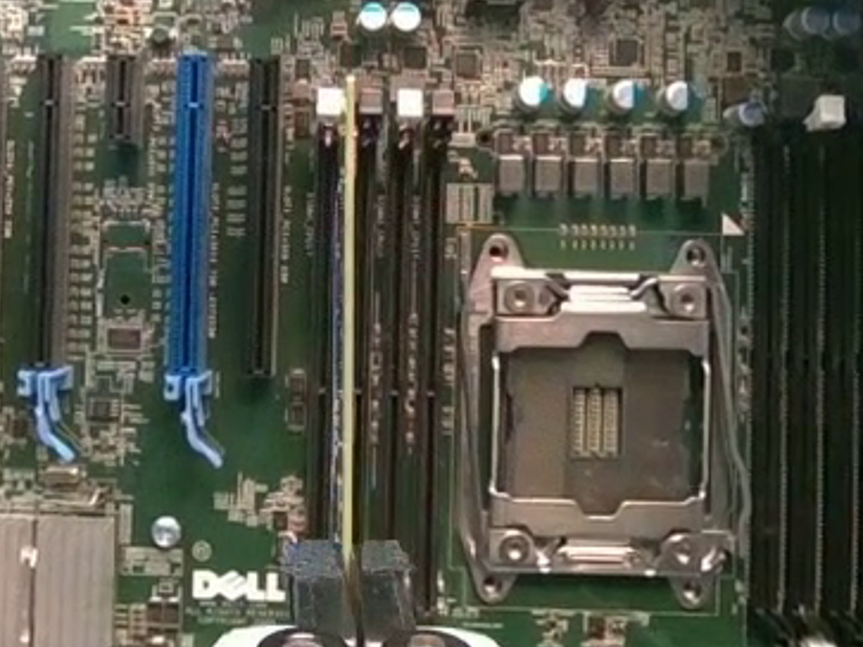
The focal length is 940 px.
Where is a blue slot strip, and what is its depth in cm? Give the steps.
Position in the image: (191, 381)
Endpoints: (184, 55), (194, 448)
Size in pixels = √((194 − 184)² + (448 − 55)²) = 393 px
Physical size ≈ 10.9 cm
Distance from the camera = focal length × physical size / size in pixels = 940 × 10.9 / 393 = 26.1 cm
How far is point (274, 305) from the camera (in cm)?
26.8
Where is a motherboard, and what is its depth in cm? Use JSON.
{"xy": [450, 143], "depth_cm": 26.7}
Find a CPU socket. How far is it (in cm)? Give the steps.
Position in the image: (597, 434)
Endpoints: (593, 574), (600, 272)
Size in pixels = √((600 − 593)² + (574 − 272)²) = 302 px
Physical size ≈ 8.5 cm
Distance from the camera = focal length × physical size / size in pixels = 940 × 8.5 / 302 = 26.5 cm
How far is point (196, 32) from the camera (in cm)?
27.7
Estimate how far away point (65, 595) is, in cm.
26.1
